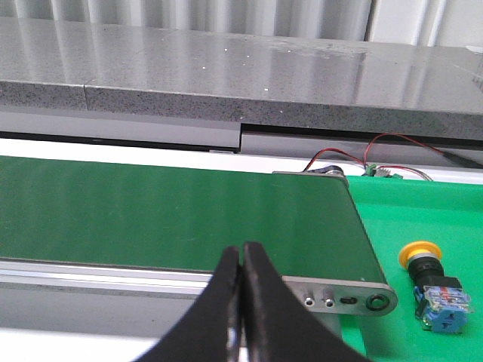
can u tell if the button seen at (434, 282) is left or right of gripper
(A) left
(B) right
B
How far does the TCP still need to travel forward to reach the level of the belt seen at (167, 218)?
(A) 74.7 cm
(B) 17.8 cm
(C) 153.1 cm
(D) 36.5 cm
B
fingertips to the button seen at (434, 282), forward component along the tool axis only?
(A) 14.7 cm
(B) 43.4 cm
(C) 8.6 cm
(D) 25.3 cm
A
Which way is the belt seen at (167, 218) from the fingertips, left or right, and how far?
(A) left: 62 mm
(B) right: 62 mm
A
